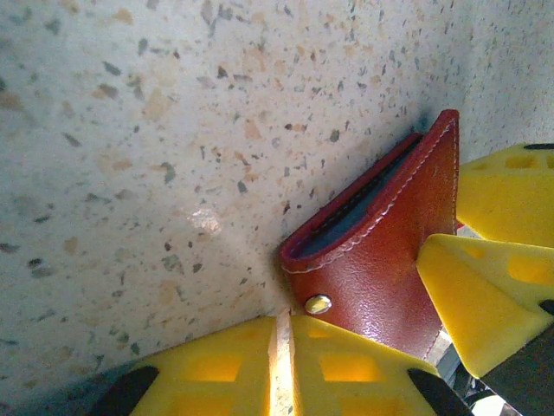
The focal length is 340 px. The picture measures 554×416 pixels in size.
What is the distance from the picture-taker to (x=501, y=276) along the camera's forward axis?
0.09 meters

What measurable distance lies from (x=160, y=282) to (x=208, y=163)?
0.03 m

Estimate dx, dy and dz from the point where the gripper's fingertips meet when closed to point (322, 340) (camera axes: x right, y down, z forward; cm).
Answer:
(0.9, -0.5, -1.9)

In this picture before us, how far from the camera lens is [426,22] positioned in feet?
0.33

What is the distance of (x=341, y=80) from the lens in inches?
3.26

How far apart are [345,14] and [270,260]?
0.200 feet

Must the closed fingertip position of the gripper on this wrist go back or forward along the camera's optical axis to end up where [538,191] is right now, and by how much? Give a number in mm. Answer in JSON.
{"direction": "forward", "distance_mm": 29}

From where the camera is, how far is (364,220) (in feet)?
0.28

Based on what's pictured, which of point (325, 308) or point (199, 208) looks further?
point (325, 308)

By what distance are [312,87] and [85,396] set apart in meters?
0.08

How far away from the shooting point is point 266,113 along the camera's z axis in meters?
0.07

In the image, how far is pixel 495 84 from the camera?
0.16 metres

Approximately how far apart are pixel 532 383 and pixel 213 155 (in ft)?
0.34

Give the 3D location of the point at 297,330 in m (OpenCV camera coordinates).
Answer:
(0.005, 0.028, 0.078)

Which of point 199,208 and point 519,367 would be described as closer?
point 199,208

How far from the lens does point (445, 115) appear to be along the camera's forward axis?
10.7cm

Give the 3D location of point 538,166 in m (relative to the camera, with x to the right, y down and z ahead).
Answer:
(0.099, -0.015, 0.126)

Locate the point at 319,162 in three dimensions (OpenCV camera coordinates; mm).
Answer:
(11, -11, 86)

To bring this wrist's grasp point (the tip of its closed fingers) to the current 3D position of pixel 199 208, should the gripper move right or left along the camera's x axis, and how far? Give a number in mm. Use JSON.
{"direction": "left", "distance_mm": 16}

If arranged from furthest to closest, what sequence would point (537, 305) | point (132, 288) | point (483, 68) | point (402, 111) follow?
point (483, 68)
point (402, 111)
point (537, 305)
point (132, 288)

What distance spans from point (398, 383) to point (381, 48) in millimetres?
80

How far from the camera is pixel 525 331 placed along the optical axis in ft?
0.27

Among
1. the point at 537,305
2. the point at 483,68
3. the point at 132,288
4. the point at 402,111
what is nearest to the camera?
the point at 132,288

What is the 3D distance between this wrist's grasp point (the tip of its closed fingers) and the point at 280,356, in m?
0.01

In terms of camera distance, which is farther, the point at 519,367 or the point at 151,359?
the point at 519,367

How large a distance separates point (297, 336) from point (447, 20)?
10.9cm

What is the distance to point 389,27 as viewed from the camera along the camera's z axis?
0.09 m
